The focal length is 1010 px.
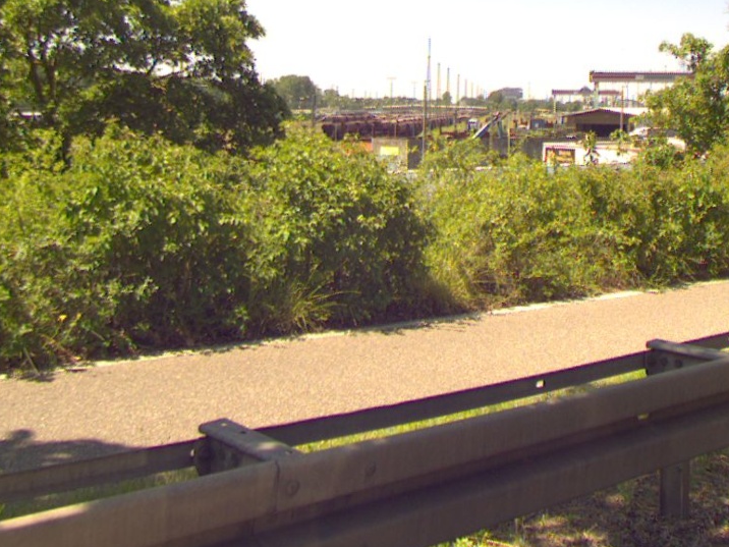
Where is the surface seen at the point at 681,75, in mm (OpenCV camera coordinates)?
(6507, -3900, 20482)

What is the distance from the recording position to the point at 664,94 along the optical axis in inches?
742

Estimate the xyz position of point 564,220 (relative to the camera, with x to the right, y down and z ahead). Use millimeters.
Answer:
(2000, -510, 10106)

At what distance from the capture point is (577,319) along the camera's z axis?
803 centimetres

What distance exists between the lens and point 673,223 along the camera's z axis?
1058 centimetres

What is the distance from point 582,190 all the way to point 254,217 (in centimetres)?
386

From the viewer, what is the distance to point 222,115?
46.4 ft

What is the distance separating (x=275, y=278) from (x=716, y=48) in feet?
49.6

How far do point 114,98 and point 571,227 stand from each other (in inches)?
240

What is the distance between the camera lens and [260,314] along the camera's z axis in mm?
7119

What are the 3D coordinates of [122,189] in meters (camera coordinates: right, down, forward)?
(-1.59, -0.53, 6.63)

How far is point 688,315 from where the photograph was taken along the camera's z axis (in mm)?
8434

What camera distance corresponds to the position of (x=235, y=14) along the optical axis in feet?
45.9

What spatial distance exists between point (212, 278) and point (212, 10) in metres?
7.83

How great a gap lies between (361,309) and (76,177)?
220cm

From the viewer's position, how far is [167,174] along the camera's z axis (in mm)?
6677

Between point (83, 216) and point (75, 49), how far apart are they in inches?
217

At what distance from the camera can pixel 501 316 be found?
7996mm

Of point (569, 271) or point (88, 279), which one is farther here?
point (569, 271)

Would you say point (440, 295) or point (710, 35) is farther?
point (710, 35)

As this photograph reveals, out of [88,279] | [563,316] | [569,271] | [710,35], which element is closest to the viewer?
[88,279]

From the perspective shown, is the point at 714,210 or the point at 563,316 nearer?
the point at 563,316

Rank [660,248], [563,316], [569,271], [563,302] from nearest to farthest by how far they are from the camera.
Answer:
[563,316], [563,302], [569,271], [660,248]
